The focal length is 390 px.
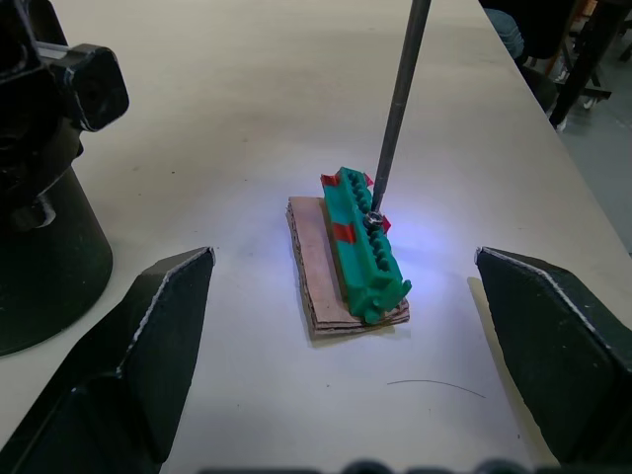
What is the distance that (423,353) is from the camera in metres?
0.096

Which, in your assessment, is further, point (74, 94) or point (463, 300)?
point (463, 300)

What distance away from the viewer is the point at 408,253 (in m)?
0.118

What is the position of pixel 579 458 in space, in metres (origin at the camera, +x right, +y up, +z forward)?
(0.044, -0.037, 0.064)

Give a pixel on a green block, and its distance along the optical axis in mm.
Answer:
(361, 243), 101 mm

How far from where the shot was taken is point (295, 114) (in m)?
0.182

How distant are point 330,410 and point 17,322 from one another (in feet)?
0.247

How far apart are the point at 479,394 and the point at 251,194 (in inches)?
3.69

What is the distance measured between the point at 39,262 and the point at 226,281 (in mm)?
45

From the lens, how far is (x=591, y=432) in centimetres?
6.1

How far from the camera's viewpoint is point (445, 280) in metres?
0.111

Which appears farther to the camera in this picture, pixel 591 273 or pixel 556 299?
pixel 591 273

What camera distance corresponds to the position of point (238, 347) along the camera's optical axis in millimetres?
97

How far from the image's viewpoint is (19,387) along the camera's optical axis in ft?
0.287

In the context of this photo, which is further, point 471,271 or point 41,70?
point 471,271

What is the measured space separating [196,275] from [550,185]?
132mm

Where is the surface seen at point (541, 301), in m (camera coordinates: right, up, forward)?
(0.043, -0.012, 0.073)

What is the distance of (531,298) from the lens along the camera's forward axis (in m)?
0.076
